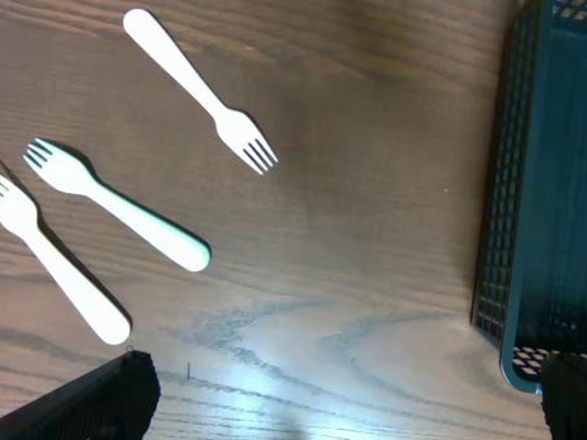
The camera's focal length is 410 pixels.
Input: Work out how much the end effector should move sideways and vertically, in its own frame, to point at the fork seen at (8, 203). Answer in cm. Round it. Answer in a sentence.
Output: The gripper should go 25 cm to the left and 4 cm down.
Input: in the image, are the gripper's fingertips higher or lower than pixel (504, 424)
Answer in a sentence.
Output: In the image, the gripper's fingertips appear higher than pixel (504, 424).
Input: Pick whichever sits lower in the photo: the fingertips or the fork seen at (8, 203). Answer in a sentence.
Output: In the photo, the fingertips appear lower than the fork seen at (8, 203).
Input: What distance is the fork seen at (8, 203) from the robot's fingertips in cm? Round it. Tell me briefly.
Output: 33 cm away.
